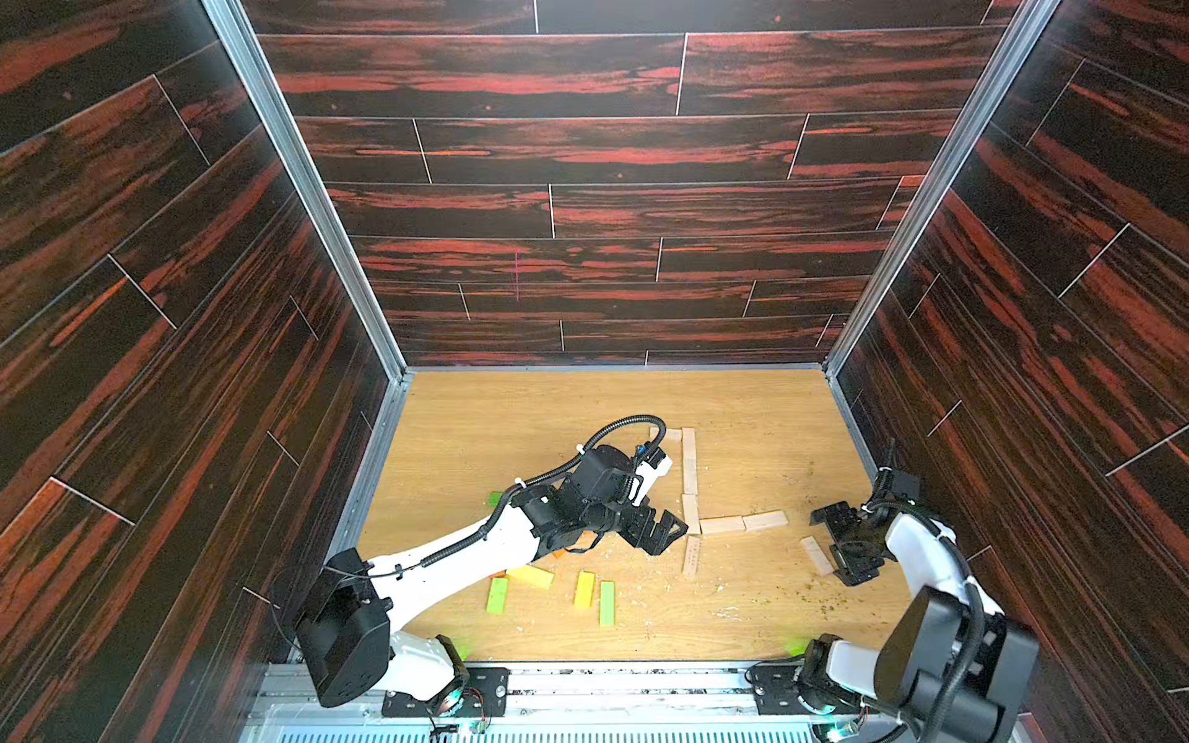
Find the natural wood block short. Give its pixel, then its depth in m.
(711, 525), 0.910 m
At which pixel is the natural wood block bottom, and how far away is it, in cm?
(692, 557), 88.3 cm
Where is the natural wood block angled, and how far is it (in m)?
(766, 519), 0.957 m
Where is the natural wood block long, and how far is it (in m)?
(688, 434), 1.066 m
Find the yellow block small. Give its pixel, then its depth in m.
(583, 599), 0.837 m
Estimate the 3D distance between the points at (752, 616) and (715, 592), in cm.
7.4
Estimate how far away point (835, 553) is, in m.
0.778
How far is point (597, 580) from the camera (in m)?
0.863
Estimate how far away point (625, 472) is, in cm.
58.8
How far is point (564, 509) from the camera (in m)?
0.579
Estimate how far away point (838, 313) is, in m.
1.129
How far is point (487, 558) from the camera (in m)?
0.495
